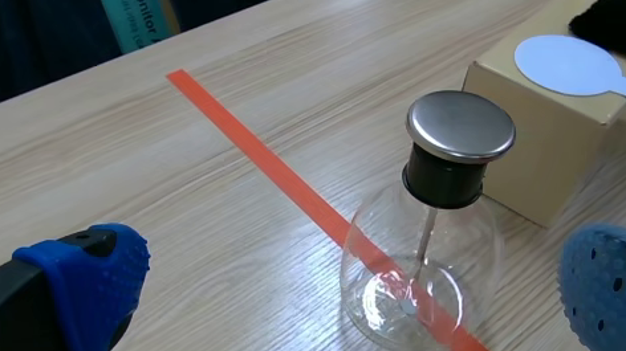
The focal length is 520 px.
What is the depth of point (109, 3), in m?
0.580
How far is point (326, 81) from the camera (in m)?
0.513
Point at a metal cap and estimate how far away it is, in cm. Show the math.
Location: (460, 127)
Endpoints: (407, 114), (513, 140)
Span in the image = √((513 − 407)² + (140 − 114)²) = 109 px
Actual span ≈ 4.8 cm
Depth = focal length × actual span / span in the image = 520 × 4.8 / 109 = 22.9 cm
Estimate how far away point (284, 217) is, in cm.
40.1
